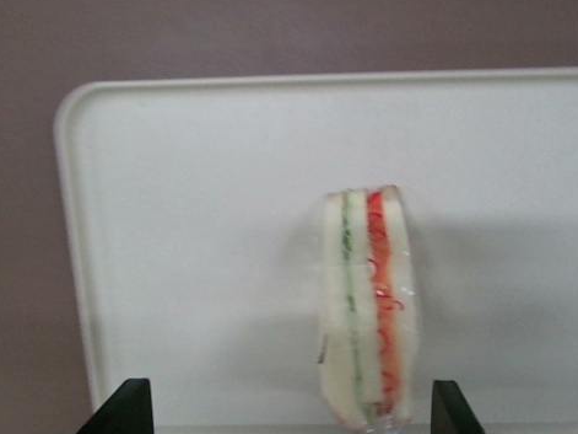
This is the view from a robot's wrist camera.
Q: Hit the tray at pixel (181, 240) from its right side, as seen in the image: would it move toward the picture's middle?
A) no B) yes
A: A
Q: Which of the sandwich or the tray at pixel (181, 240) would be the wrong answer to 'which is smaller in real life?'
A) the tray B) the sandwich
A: A
